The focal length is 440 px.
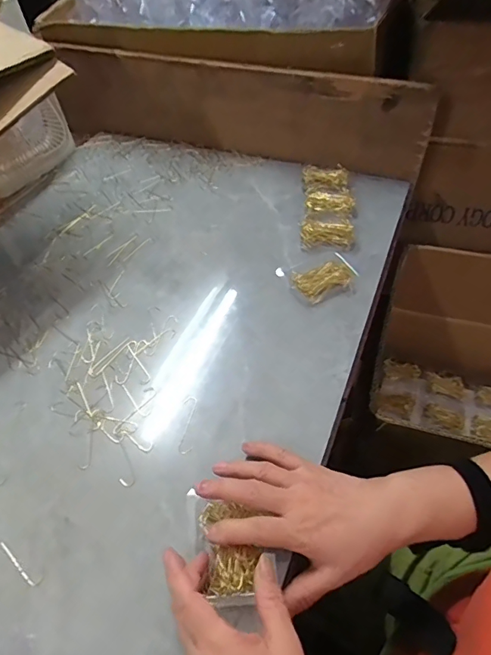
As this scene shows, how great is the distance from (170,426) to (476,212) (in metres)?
0.647

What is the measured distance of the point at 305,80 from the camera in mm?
673

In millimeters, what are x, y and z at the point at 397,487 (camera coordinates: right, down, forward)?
(126, 132, 362)

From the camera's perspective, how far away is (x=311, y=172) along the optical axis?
71.6 centimetres

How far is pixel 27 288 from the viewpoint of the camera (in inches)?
23.95

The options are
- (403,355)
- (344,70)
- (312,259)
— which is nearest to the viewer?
(312,259)

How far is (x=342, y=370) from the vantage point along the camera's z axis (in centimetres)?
48.6

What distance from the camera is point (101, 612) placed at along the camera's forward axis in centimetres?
35.6

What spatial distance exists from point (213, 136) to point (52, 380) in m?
0.556

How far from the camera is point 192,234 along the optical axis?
657mm

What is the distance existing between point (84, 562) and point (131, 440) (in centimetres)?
11.3

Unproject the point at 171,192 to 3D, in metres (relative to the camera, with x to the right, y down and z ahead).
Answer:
(-0.126, -0.230, 0.744)

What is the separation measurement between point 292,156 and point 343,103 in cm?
15.6

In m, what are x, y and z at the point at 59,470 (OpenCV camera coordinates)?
(-0.184, 0.141, 0.432)

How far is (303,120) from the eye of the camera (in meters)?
0.722

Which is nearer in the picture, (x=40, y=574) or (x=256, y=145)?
(x=40, y=574)

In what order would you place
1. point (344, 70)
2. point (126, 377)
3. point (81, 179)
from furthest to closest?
point (81, 179) → point (344, 70) → point (126, 377)

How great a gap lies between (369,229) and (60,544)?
1.806 ft

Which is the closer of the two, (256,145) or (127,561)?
(127,561)

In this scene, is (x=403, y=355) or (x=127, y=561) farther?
(x=403, y=355)

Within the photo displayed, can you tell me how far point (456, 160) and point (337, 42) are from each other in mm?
284

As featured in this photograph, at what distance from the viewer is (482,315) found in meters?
0.787

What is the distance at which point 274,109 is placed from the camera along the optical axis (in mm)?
742
